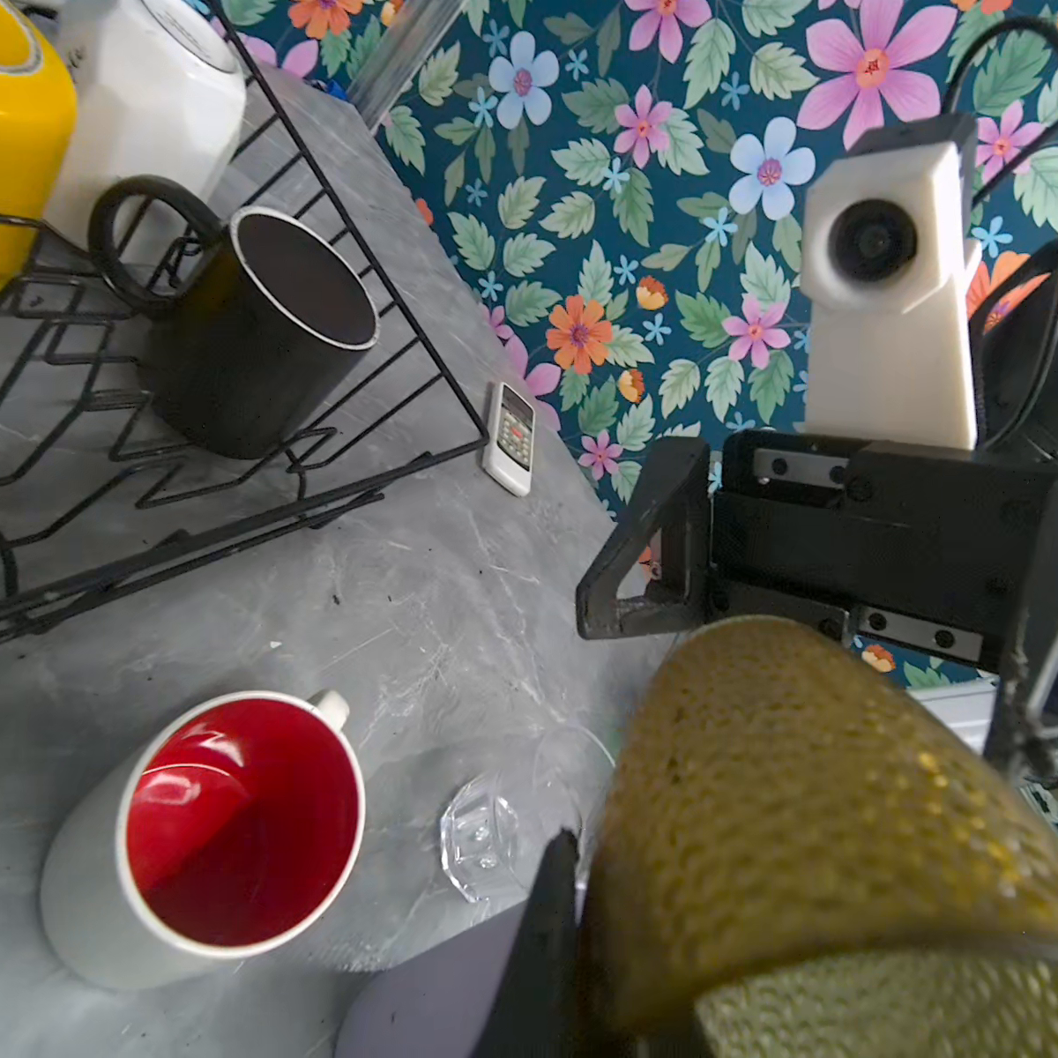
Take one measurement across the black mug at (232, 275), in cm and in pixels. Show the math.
Actual size ~ 10.8 cm
Edge pixels: (141, 378), (287, 214)
Apparent size = sqrt((287 - 141)**2 + (378 - 214)**2) = 220 px
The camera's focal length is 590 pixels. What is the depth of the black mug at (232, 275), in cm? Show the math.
Depth = focal length * actual size / apparent size = 590 * 10.8 / 220 = 29.0 cm
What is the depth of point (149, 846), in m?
0.241
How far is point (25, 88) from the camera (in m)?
0.219
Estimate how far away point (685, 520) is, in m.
0.198
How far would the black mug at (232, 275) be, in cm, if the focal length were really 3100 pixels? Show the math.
Depth = focal length * actual size / apparent size = 3100 * 10.8 / 220 = 152.2 cm
